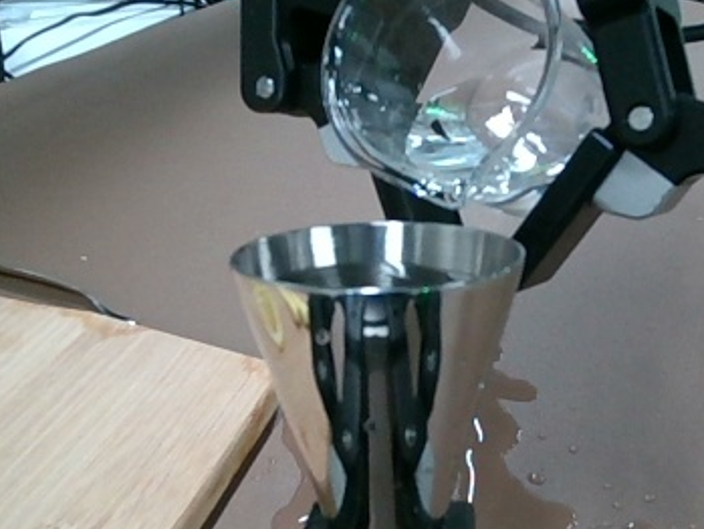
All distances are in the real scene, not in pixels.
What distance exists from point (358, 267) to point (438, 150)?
0.059 metres

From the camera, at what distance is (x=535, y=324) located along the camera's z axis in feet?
1.201

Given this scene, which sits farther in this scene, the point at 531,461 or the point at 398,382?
the point at 531,461

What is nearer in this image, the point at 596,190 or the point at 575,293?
the point at 596,190

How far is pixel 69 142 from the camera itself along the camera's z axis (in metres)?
0.479

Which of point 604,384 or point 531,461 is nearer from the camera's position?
point 531,461

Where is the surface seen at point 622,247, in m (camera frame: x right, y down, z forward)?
(0.158, -0.010, 0.441)

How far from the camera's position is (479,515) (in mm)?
266

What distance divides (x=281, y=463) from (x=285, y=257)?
162 mm

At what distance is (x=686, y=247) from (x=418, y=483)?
38.4cm

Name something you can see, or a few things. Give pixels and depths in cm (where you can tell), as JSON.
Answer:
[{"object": "steel jigger", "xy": [374, 344], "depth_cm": 10.6}, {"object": "clear glass", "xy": [444, 61]}]

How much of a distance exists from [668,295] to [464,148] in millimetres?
261

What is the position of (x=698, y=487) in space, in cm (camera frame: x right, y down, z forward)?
(13.2, 8.5, 28.4)

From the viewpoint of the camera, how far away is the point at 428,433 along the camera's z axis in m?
0.114

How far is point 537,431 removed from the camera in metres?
0.305

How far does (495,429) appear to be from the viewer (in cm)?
30.4

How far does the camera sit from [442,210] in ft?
0.680

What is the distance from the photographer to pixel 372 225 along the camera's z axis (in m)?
0.140
